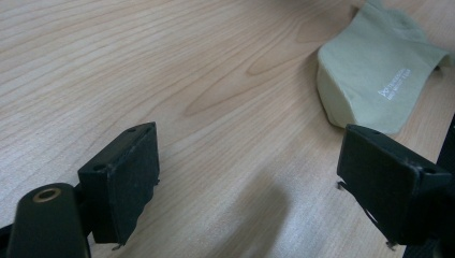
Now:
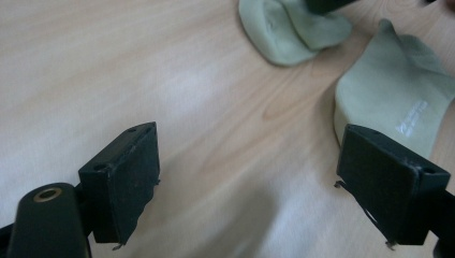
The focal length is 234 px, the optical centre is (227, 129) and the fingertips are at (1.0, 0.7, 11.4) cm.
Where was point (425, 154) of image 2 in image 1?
[405, 114]
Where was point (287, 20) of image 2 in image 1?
out of view
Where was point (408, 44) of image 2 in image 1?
[394, 19]
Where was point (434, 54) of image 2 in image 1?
[421, 29]
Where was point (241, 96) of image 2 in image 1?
[226, 53]
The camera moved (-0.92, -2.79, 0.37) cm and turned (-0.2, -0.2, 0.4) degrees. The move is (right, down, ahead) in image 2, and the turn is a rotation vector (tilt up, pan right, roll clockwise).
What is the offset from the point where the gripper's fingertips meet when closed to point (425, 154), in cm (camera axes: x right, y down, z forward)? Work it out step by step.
Same point in image 1: (405, 114)
Lens distortion: small
With the camera's turn undone = (405, 114) rotated by (0.2, 0.2, -0.4) degrees = (406, 112)
Parallax in y = 112 − 154 = -42 px
Pixels from centre = 112 − 129 = -17 px
Depth = (focal length × move down − pixels from centre × move ahead) ÷ parallax = (234 × (-2.79) − (-17) × 0.37) ÷ (-42) = (-652.86 − (-6.29)) ÷ (-42) = -646.57 ÷ (-42) = 15.4 cm
Right of the camera ≈ 13.2 cm
Down from the camera ≈ 1.7 cm
Offset = (right, down, depth) − fingertips = (13.2, 1.7, 15.4) − (1.0, 0.7, 11.4) = (12.2, 1.0, 4.0) cm
Between the fingers? no
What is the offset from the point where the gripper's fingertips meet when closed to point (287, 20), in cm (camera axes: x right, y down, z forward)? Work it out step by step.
Same point in image 1: out of view, so can't triangulate
Depth by eye ≈ 18.2 cm
Right of the camera = (x − centre x) × depth ÷ focal length = (287 − 227) × 18.2 ÷ 234 = 4.7 cm
Down from the camera = (y − centre y) × depth ÷ focal length = (20 − 129) × 18.2 ÷ 234 = -8.5 cm
Offset = (right, down, depth) − fingertips = (4.7, -8.5, 18.2) − (1.0, 0.7, 11.4) = (3.7, -9.2, 6.8) cm
Between the fingers? no
